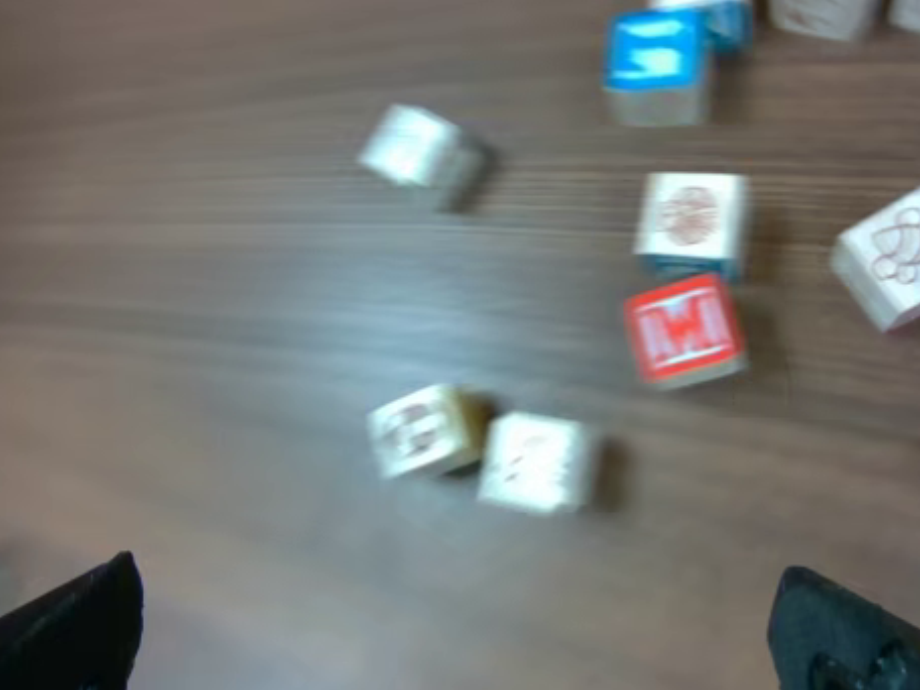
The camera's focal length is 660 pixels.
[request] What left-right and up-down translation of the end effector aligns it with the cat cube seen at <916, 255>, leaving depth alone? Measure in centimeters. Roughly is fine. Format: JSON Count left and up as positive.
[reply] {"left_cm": -14, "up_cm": 2}
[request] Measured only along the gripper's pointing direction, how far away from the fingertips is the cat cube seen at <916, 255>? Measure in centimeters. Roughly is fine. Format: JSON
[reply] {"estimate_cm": 12}
